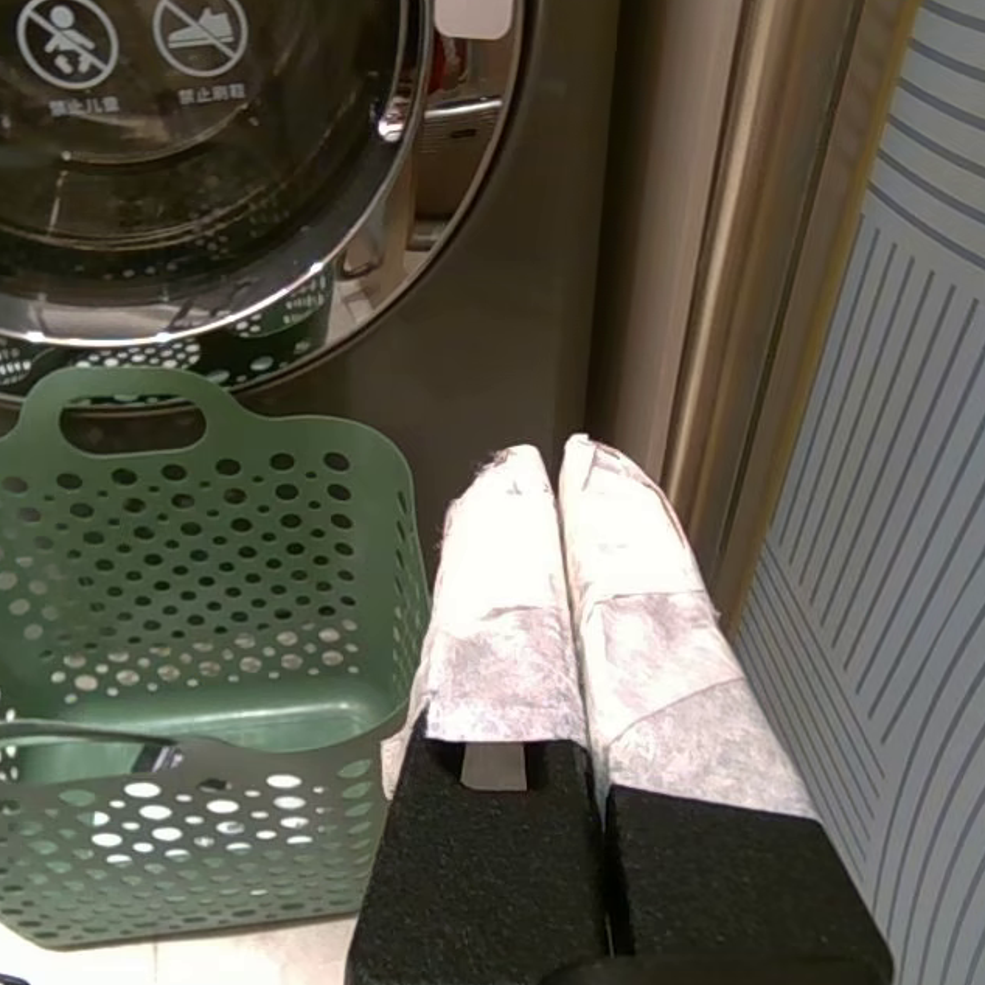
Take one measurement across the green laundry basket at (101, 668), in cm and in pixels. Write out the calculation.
Actual size ≈ 40.6 cm
Opposite edges: (23, 935), (189, 373)
Apparent size = √((189 − 23)² + (935 − 373)²) = 586 px
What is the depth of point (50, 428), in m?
0.689
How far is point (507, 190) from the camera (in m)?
0.690
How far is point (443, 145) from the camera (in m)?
0.648
